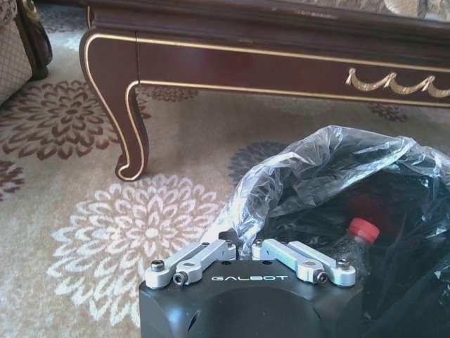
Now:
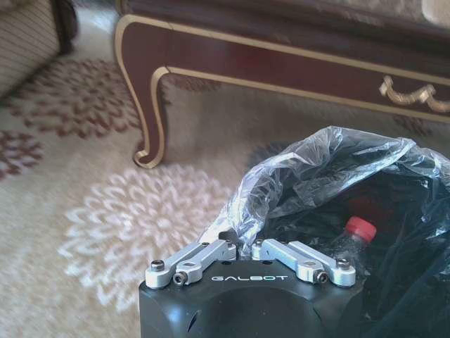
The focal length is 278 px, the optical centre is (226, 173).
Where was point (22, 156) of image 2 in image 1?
[4, 183]
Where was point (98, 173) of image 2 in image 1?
[81, 191]
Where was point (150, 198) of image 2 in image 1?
[136, 210]
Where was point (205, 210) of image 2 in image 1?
[192, 216]
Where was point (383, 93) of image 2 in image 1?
[348, 82]
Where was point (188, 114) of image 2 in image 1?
[167, 124]
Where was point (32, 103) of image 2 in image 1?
[10, 130]
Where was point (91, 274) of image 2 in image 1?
[82, 291]
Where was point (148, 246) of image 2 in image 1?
[138, 257]
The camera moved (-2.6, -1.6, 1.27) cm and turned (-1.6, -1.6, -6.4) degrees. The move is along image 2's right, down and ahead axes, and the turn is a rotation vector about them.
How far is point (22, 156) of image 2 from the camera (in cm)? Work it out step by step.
Same point in image 1: (4, 183)
Lens distortion: small
Corrected for the turn = (4, 183) rotated by (1.6, 1.6, 6.4) degrees = (17, 151)
Disparity in x = 17 - 22 = -5 px, too small to triangulate
Depth ≈ 77.4 cm
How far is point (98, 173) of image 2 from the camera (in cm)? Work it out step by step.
Same point in image 1: (81, 191)
Lens distortion: small
Corrected for the turn = (81, 191) rotated by (1.6, 1.6, 6.4) degrees = (90, 167)
Disparity in x = 90 - 98 = -8 px, too small to triangulate
Depth ≈ 78.3 cm
